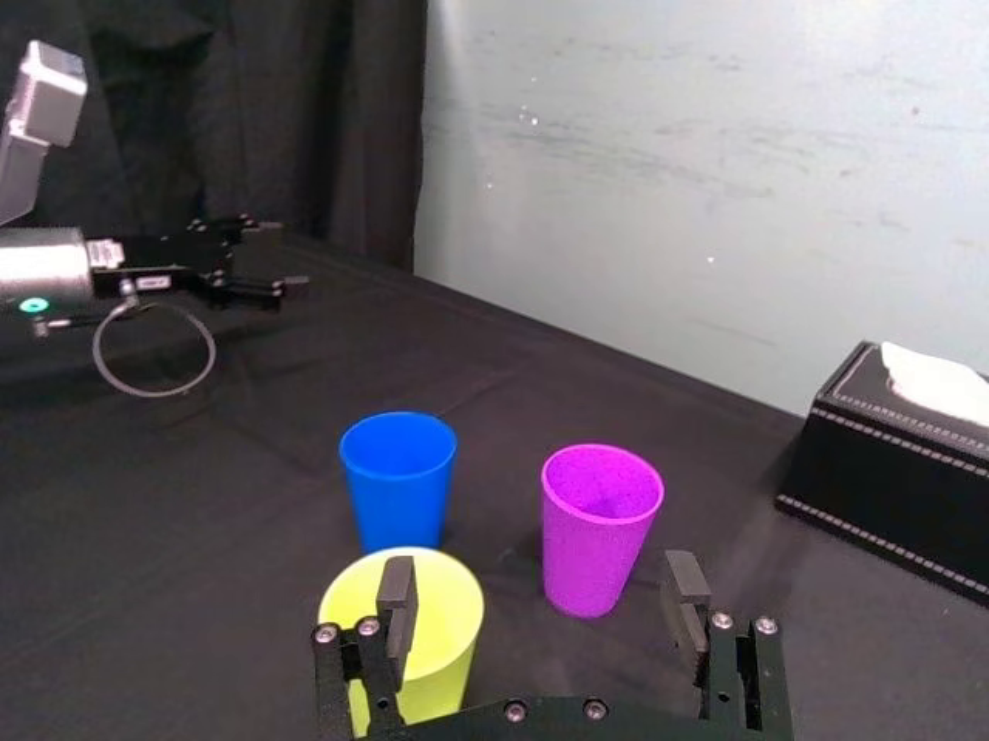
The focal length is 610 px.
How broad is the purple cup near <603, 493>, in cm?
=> Best guess: 5.3 cm.
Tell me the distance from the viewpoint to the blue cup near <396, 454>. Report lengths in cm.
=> That's 37.2 cm.
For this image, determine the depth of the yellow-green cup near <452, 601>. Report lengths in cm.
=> That's 26.6 cm.
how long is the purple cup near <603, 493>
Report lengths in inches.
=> Around 3.7 in, longest side.
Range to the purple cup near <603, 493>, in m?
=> That's 0.357 m.
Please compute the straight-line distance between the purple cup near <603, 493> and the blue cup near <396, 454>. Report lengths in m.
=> Somewhere around 0.126 m.
